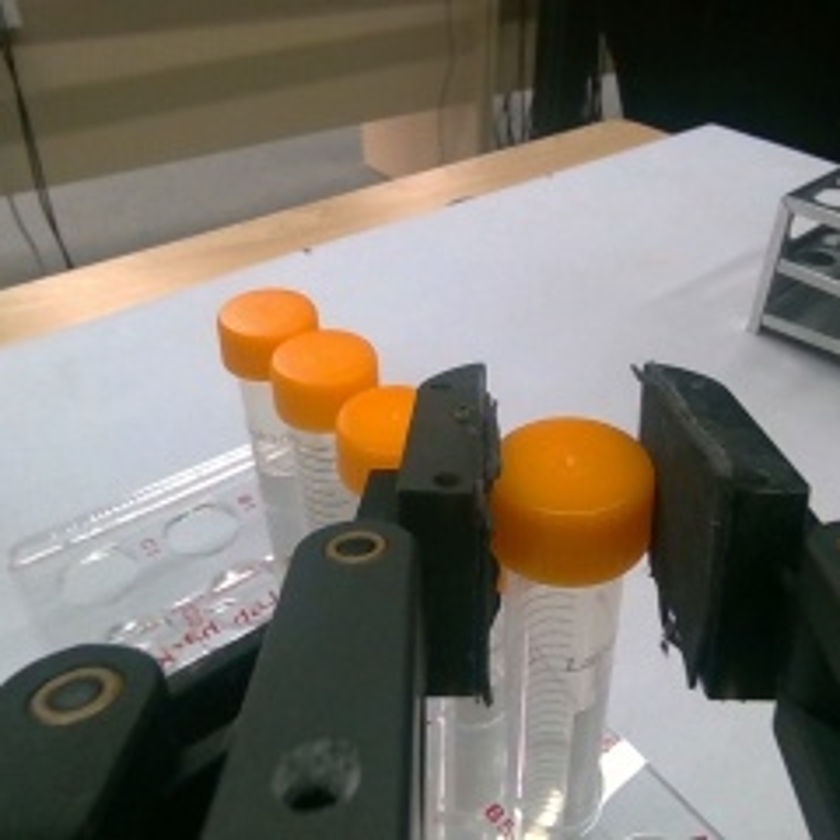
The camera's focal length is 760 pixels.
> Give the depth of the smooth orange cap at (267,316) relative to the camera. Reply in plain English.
The distance from the camera to the smooth orange cap at (267,316) is 15.8 cm.
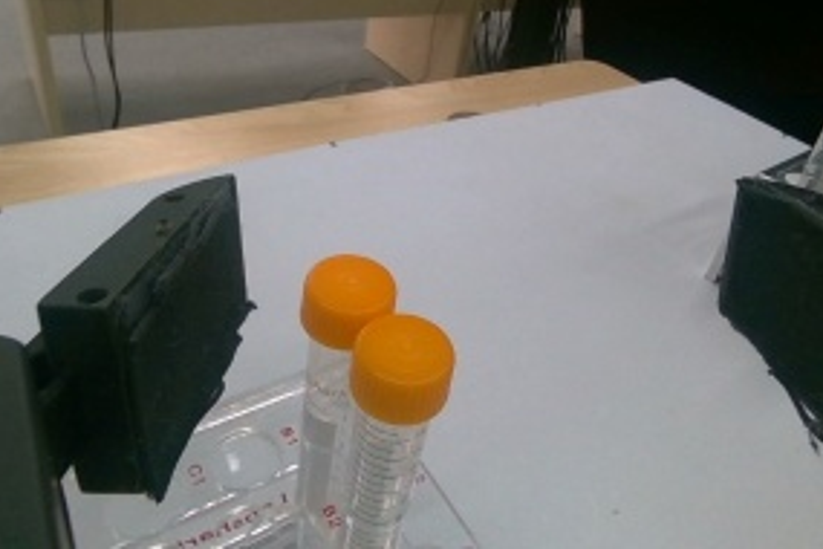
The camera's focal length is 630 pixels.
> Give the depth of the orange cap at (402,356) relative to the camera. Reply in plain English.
The distance from the camera to the orange cap at (402,356) is 12.4 cm.
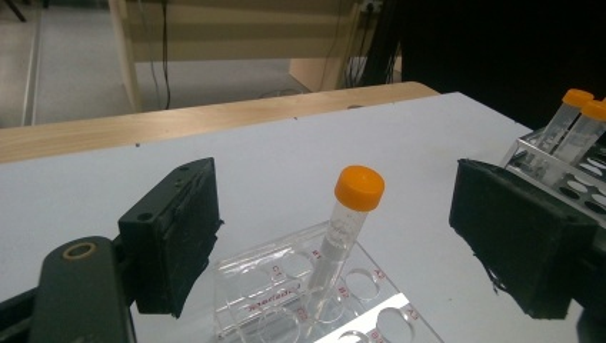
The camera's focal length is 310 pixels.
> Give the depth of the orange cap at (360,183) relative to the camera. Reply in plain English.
The distance from the camera to the orange cap at (360,183) is 13.7 cm.
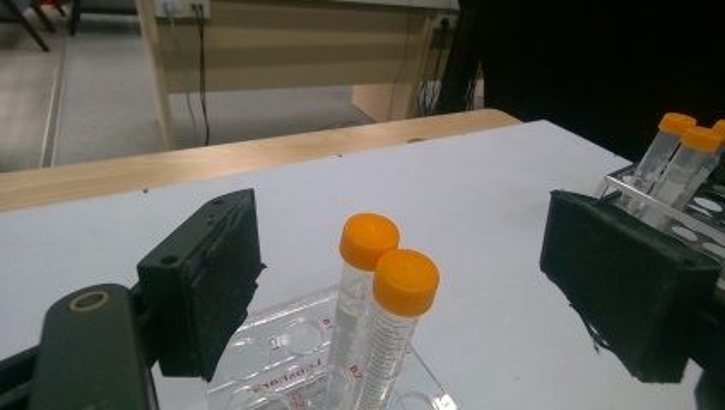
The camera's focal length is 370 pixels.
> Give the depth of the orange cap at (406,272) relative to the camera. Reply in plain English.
The distance from the camera to the orange cap at (406,272) is 11.8 cm.
